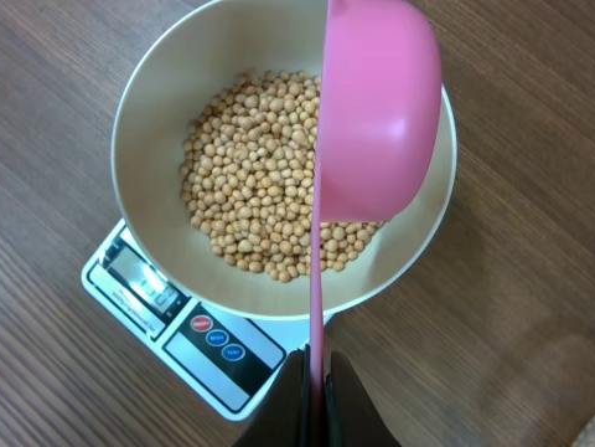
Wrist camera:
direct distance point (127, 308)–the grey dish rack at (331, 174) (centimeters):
no grey dish rack in view
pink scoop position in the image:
(378, 113)
